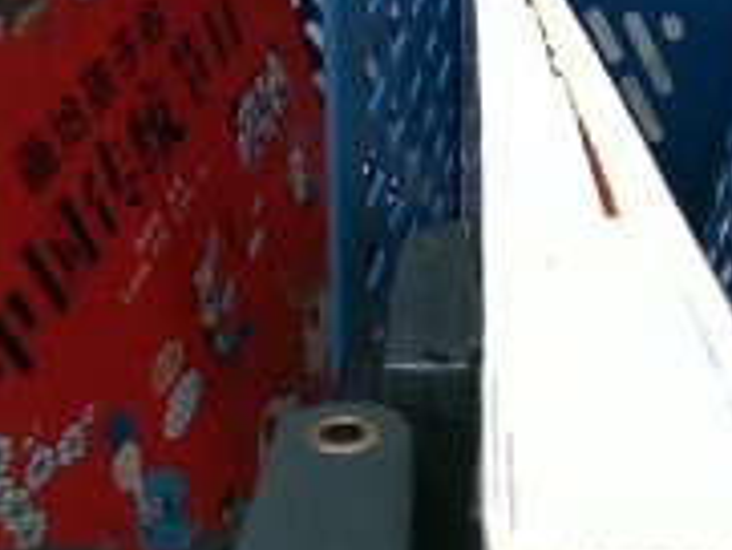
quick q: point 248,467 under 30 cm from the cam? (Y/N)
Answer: Y.
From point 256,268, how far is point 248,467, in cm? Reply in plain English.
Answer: From point 256,268 to point 248,467 it is 5.3 cm.
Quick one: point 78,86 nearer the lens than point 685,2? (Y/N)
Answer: Y.
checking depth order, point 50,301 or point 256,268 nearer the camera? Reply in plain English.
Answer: Of point 50,301 and point 256,268, the shallower in depth is point 50,301.
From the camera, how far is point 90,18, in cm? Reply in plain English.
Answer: Along the camera's viewing axis, point 90,18 is 16.5 cm out.
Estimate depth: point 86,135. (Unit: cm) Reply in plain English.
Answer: In this image, the depth of point 86,135 is roughly 16.7 cm.
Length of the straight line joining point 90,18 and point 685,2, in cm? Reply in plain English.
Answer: The distance from point 90,18 to point 685,2 is 15.6 cm.
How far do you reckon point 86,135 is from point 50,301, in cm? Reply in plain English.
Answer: A straight line from point 86,135 to point 50,301 would be 3.1 cm long.
